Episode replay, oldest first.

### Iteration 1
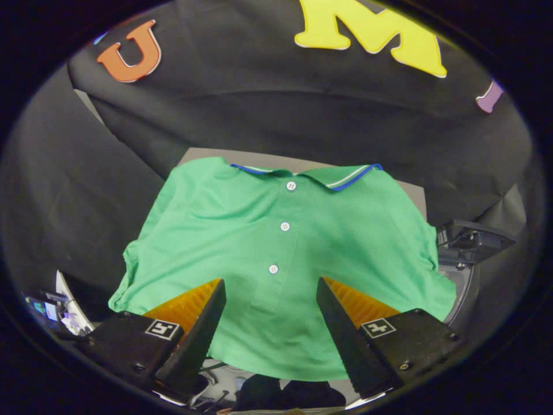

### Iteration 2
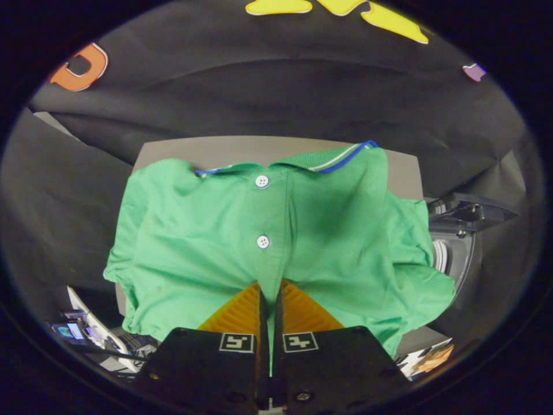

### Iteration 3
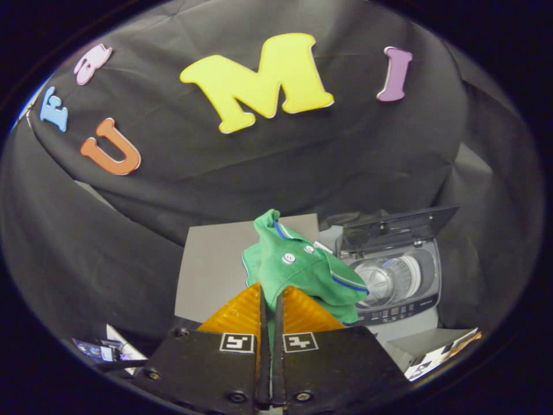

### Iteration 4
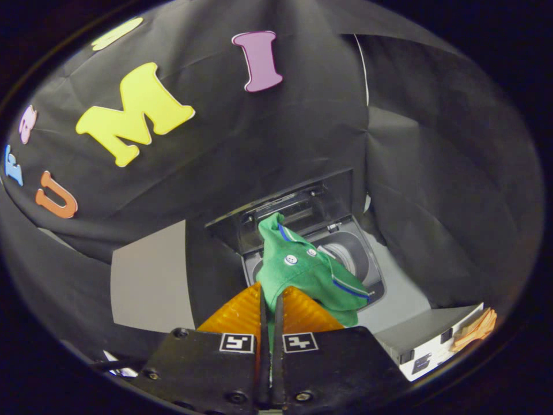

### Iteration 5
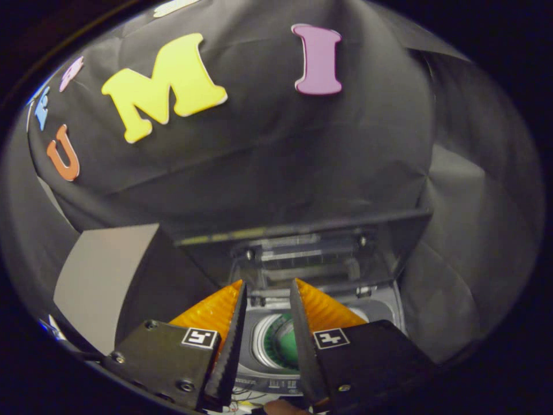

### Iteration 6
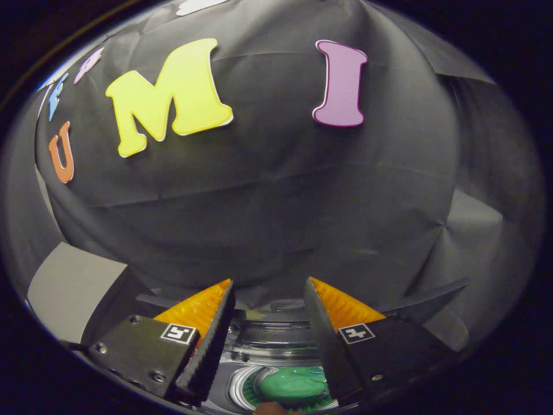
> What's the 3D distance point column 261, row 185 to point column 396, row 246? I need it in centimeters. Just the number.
50.9
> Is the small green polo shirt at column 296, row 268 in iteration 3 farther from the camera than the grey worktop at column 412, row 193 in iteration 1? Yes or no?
no
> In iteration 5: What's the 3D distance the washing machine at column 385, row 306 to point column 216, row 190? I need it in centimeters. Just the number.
62.5
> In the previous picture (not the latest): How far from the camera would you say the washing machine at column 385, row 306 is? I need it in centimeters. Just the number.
24.5
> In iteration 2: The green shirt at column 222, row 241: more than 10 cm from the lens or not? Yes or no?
yes
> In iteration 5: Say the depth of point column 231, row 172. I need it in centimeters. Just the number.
58.4
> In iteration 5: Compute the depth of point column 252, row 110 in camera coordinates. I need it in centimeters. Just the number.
43.6
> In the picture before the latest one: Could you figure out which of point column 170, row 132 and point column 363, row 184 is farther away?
point column 363, row 184
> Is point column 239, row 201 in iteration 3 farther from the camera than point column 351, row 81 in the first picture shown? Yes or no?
yes
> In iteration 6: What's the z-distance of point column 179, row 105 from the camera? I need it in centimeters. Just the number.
31.5
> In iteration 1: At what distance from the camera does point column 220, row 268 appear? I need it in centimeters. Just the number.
17.7
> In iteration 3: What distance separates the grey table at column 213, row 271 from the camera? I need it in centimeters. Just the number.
41.2
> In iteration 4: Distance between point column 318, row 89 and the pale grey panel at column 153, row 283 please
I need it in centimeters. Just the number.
87.8
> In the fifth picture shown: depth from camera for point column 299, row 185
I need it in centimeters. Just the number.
66.4
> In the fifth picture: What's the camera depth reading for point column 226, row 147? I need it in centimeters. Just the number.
51.2
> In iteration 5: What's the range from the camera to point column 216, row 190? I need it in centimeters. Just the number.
62.7
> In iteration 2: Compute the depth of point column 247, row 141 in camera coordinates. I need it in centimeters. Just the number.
20.3
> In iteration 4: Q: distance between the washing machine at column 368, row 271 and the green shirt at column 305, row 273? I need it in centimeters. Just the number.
39.2
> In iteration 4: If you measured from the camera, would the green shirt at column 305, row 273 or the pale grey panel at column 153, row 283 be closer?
green shirt
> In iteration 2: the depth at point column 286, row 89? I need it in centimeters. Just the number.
41.8
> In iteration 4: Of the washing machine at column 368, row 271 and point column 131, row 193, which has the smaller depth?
washing machine at column 368, row 271
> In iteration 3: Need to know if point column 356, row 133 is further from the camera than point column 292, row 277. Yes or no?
yes
